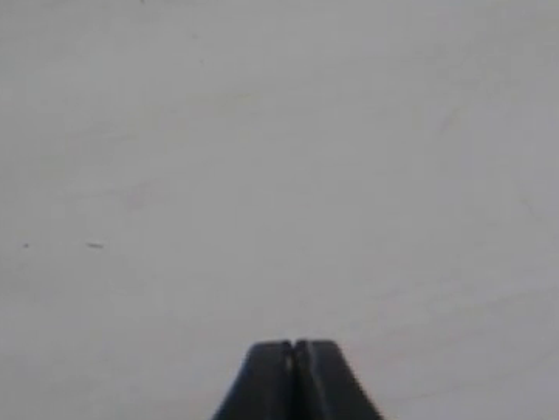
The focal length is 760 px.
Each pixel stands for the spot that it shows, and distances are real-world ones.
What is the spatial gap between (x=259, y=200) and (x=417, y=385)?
6.5 cm

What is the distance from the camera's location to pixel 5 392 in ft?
0.634

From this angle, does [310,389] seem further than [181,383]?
No

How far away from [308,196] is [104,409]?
3.07 inches

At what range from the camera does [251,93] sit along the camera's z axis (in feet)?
0.729

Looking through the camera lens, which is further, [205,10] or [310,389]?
[205,10]

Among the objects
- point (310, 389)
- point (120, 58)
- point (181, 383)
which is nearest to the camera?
point (310, 389)

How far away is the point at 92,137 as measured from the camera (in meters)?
0.215

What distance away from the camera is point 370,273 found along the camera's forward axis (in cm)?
20.9

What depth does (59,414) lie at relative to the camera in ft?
0.632

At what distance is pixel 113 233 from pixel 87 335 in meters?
0.028

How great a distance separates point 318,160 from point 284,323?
4.8 centimetres

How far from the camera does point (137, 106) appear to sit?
0.716 ft

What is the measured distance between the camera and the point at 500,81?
0.230m

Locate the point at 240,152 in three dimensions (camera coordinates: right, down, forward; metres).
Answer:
(-0.011, -0.016, 0.217)

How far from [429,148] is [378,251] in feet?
0.116

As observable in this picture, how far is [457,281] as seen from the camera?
8.30 inches

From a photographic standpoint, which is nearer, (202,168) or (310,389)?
(310,389)

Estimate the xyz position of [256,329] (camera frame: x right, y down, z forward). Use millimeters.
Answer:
(-6, 32, 203)

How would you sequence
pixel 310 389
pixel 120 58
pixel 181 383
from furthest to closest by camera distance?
pixel 120 58 > pixel 181 383 > pixel 310 389

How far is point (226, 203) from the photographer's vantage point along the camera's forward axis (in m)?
0.212

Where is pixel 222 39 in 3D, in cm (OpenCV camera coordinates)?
(-1.7, -5.1, 22.7)

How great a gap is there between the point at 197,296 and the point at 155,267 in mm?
14
